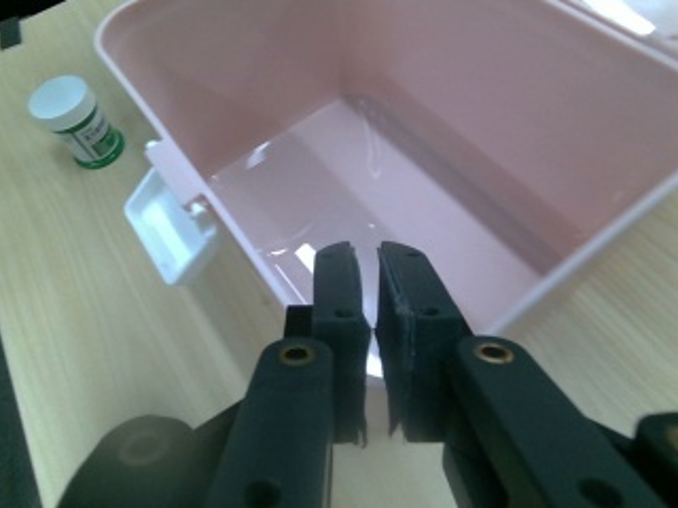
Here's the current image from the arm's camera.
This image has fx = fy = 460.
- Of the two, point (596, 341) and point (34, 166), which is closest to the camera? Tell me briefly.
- That would be point (596, 341).
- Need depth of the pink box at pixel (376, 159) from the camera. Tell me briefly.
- Depth: 31.0 centimetres.
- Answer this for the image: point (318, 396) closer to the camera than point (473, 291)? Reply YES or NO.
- YES
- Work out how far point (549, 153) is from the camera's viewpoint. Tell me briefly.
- Approximately 24.6 centimetres.
